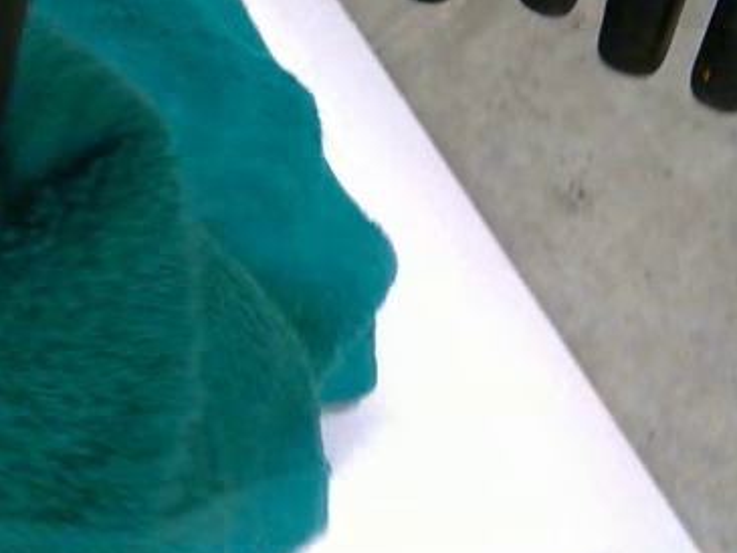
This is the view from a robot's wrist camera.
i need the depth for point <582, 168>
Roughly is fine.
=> 62cm
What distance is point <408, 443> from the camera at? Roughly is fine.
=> 34cm
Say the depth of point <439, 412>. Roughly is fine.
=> 37cm
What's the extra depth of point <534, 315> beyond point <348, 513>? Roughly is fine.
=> 34cm
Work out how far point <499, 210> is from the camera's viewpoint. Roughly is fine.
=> 65cm
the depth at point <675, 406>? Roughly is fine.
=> 60cm
